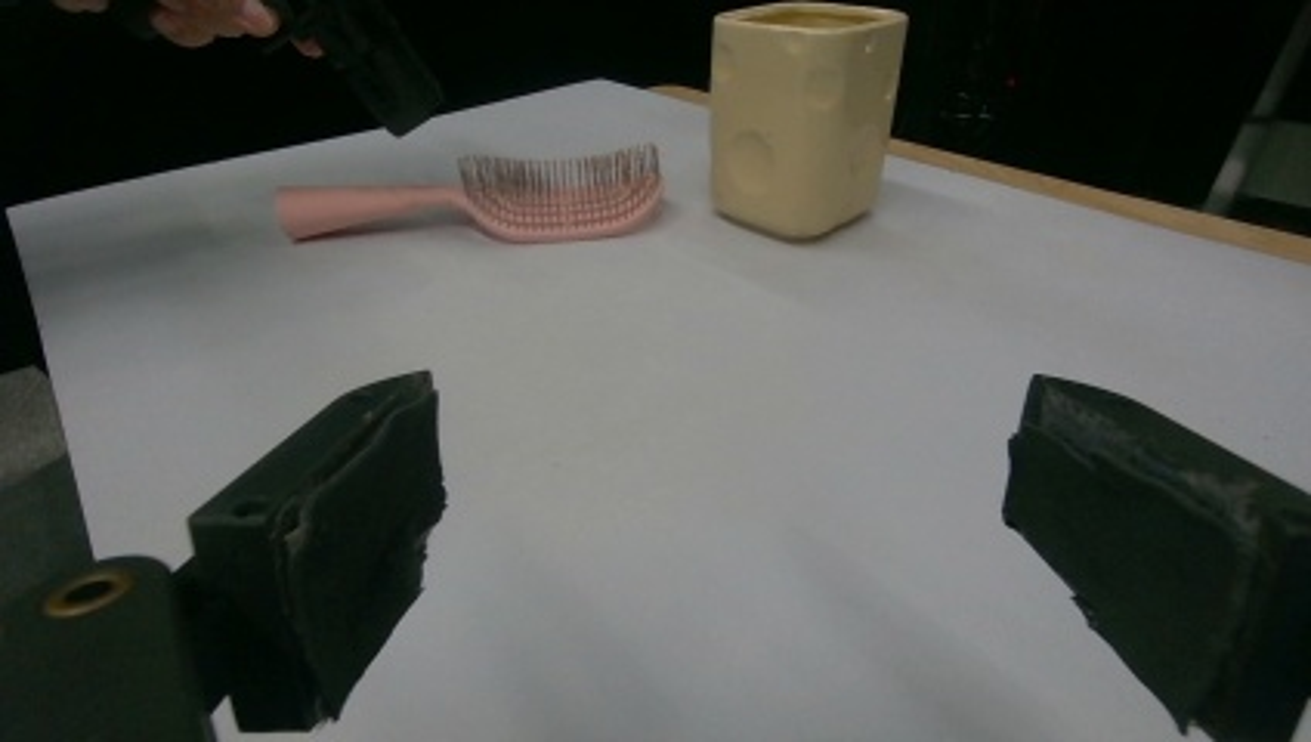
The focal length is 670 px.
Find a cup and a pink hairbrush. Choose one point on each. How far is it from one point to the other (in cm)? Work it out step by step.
Cup: pixel (808, 54), depth ≈ 31.4 cm
Pink hairbrush: pixel (589, 196), depth ≈ 40.0 cm
Offset across the image ≈ 12.0 cm
Depth offset = 40.0 - 31.4 = 8.6 cm
Straight-line distance = √(offset across the image² + depth offset²) = √(12.0² + 8.6²) = 14.8 cm
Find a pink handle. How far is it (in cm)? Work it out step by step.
Position in the image: (316, 208)
Opposite edges: (280, 215), (461, 195)
Span in pixels = √((461 - 280)² + (215 - 195)²) = 182 px
Actual span ≈ 10.2 cm
Distance = focal length × actual span / span in pixels = 670 × 10.2 / 182 = 37.5 cm
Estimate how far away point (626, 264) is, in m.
0.361
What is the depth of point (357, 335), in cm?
31.2
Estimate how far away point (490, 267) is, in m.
0.363
